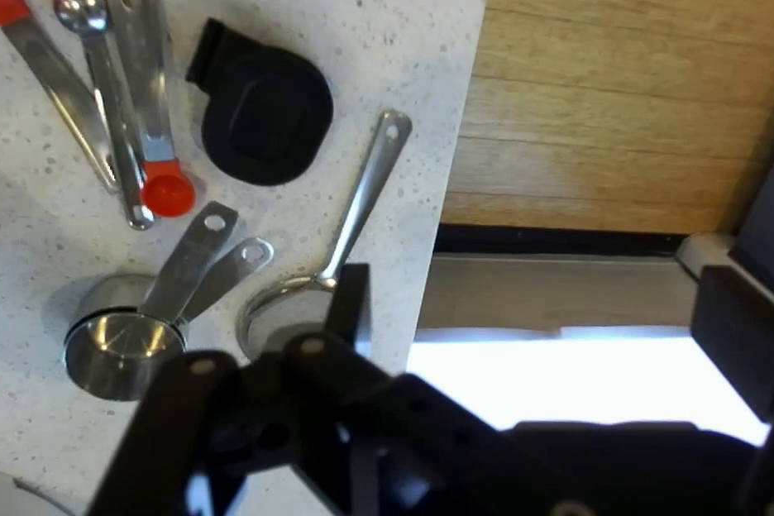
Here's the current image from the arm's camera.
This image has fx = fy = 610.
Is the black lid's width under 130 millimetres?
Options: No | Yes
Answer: Yes
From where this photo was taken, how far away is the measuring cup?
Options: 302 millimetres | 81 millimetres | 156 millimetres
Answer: 302 millimetres
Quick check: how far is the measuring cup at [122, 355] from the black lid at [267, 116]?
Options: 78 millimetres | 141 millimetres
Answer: 141 millimetres
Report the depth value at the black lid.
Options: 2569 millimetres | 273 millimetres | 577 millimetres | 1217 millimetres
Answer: 273 millimetres
